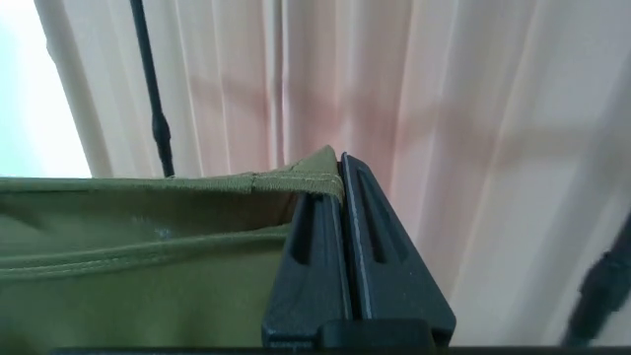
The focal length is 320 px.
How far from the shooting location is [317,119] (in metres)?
0.73

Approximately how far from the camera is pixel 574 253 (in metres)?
0.60

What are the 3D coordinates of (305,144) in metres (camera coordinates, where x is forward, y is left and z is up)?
(0.765, 0.017, 0.082)

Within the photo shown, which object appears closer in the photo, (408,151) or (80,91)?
(408,151)

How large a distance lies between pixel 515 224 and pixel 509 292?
0.586 feet

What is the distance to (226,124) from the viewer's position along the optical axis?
2.763 ft

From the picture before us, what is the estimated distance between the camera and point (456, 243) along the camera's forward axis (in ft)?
2.29

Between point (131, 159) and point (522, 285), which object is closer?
point (522, 285)

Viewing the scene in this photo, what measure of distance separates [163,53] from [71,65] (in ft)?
1.61

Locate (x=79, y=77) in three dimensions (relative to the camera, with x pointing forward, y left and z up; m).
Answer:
(1.086, 0.795, 0.347)

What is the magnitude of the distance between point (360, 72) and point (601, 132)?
411 mm

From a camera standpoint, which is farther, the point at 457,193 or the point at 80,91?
the point at 80,91

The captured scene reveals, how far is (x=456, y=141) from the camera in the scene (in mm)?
611

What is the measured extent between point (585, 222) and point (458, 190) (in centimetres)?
21.6

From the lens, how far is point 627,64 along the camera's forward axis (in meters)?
0.45

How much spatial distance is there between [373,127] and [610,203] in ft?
1.41

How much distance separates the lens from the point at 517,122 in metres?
0.55

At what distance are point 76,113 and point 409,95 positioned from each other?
1.22 meters

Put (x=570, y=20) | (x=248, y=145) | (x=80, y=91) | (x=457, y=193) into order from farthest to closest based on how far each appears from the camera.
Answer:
(x=80, y=91), (x=248, y=145), (x=457, y=193), (x=570, y=20)

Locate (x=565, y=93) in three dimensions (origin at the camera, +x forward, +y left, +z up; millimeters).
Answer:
(499, -400, 135)

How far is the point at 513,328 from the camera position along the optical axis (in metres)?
0.73

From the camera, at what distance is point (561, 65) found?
48.5 centimetres

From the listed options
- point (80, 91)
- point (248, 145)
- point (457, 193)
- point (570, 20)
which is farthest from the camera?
point (80, 91)
